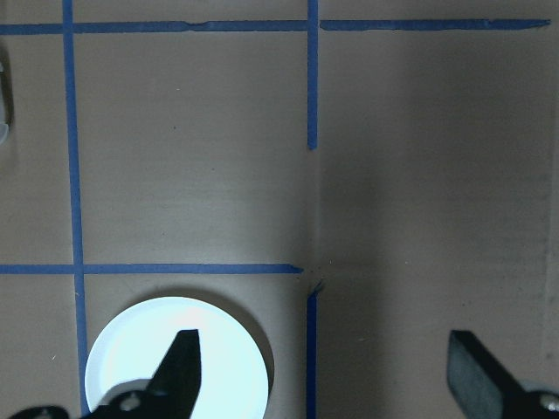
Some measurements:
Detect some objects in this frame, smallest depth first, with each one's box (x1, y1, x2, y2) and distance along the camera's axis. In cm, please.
- clear plastic object: [0, 62, 9, 144]; 39.8 cm
- white round plate: [85, 297, 268, 419]; 41.2 cm

